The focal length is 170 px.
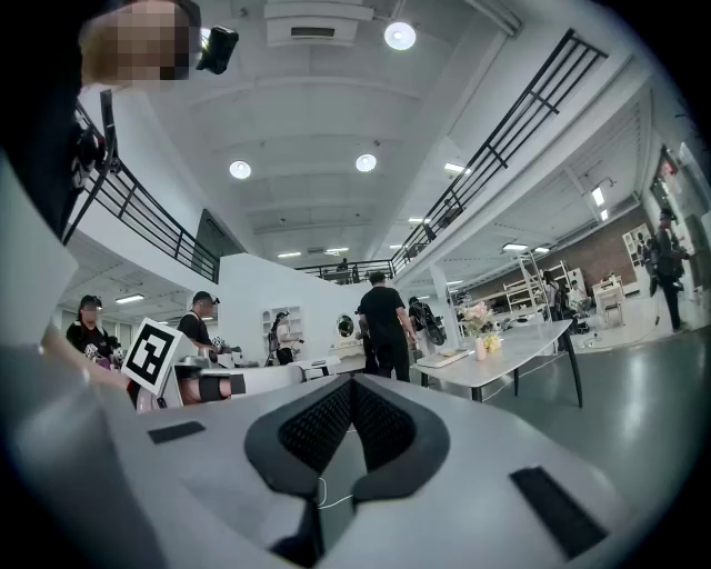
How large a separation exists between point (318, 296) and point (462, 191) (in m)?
3.982

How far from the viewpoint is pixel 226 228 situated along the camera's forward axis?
4222mm

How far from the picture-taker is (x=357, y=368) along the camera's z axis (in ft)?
11.922

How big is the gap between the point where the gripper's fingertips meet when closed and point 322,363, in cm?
178.1

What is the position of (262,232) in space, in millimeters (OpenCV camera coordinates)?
(-3529, -2180, 5703)

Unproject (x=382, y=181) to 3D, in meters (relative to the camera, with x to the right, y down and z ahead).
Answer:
(0.796, -3.314, 4.581)

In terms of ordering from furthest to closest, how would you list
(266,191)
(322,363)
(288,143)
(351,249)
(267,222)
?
(351,249), (267,222), (266,191), (288,143), (322,363)

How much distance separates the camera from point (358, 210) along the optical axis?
18.114ft

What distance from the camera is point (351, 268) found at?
555.8 cm

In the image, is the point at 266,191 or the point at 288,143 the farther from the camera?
the point at 266,191

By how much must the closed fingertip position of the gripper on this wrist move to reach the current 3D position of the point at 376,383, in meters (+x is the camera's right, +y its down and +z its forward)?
(0.019, 0.002, -0.015)

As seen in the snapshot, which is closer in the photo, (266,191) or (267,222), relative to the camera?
(266,191)

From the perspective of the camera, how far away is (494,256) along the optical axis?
414.6 centimetres

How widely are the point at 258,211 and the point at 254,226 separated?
2.492 ft

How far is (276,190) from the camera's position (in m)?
4.430

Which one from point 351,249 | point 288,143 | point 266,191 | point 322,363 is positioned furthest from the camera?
point 351,249

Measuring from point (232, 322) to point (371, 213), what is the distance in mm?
5466

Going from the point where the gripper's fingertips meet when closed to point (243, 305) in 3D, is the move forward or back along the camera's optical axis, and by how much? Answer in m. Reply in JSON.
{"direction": "forward", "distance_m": 3.480}

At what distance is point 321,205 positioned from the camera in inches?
204.04

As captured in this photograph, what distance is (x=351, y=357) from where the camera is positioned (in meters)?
3.722

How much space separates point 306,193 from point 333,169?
119.7 cm

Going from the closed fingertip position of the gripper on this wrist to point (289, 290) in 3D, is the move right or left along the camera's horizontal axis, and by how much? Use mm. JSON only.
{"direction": "left", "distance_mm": 1612}

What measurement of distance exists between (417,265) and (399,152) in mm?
3163

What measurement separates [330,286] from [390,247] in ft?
11.534

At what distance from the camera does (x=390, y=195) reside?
4870 mm

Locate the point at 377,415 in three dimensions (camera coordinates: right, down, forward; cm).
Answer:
(1.1, 6.9, 8.1)
